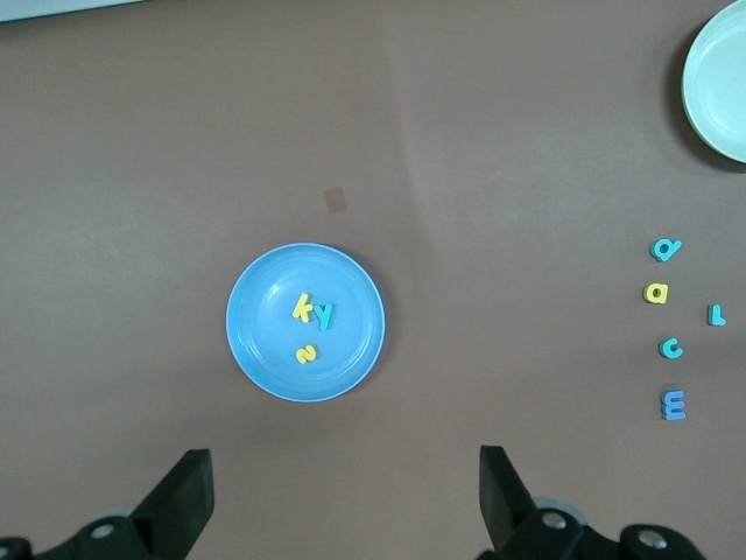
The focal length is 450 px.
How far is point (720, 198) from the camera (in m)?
0.555
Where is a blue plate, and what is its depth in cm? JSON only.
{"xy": [268, 337], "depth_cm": 57.8}
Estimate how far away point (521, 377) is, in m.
0.576
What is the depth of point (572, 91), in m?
0.555
